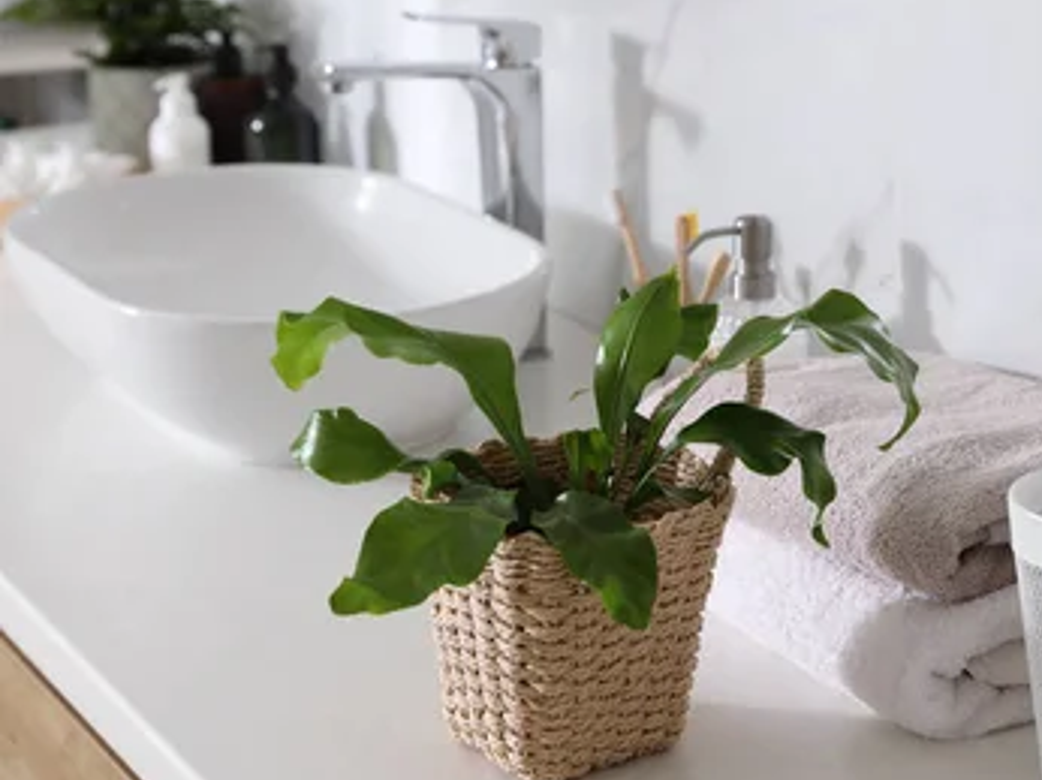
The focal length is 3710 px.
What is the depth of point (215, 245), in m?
2.531
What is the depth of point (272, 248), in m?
2.539
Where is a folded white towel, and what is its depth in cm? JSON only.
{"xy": [877, 633], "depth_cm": 179.9}
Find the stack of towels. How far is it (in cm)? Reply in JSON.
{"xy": [898, 543], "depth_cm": 178.8}
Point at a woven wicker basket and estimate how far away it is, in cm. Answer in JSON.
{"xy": [573, 645], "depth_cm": 173.7}
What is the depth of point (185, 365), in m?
2.105
